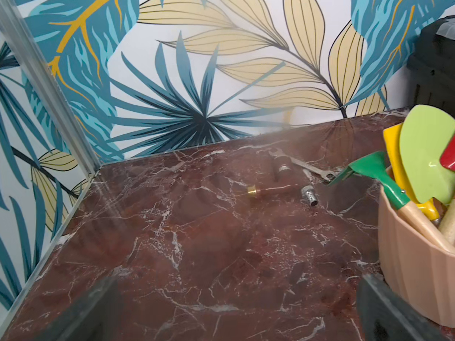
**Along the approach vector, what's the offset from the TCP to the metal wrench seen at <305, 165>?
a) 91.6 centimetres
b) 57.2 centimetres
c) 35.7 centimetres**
c

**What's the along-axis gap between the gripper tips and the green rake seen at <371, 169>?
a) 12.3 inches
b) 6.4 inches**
b

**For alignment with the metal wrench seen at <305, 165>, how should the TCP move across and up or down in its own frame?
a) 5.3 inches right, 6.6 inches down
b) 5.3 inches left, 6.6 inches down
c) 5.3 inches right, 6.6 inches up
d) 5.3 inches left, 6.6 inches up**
a

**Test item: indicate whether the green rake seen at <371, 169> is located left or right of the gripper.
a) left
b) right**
b

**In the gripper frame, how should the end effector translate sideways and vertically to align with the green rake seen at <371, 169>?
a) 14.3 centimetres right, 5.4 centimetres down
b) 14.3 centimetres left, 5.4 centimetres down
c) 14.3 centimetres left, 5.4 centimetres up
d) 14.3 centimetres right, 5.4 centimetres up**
a

